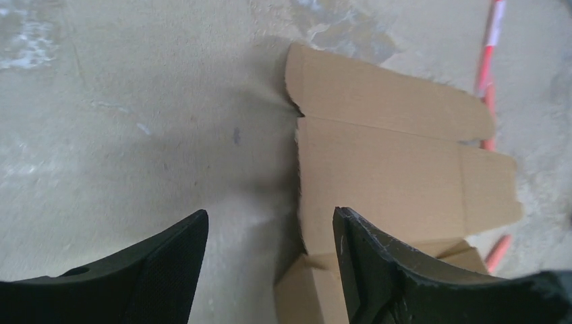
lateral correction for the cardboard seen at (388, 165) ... right
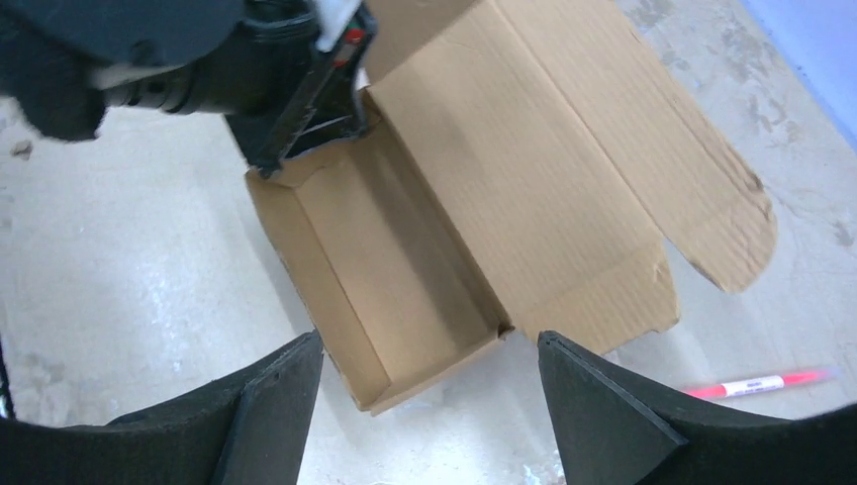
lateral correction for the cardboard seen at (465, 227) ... right
